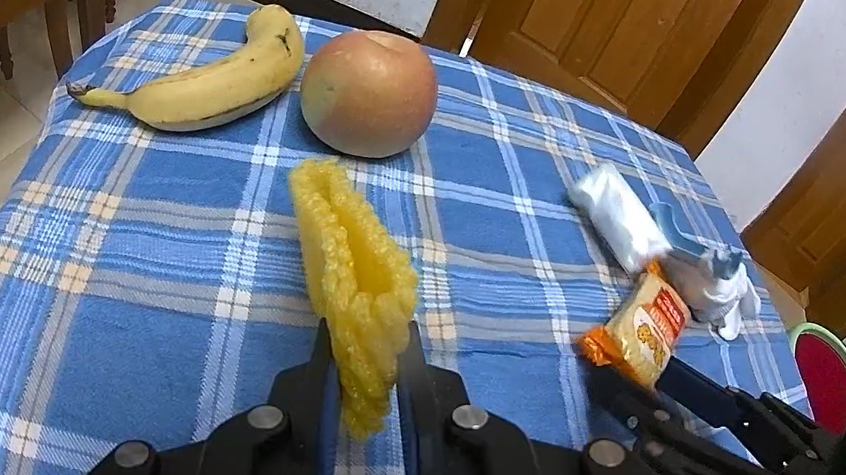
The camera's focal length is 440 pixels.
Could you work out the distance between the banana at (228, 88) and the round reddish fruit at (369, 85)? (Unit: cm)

about 7.0 cm

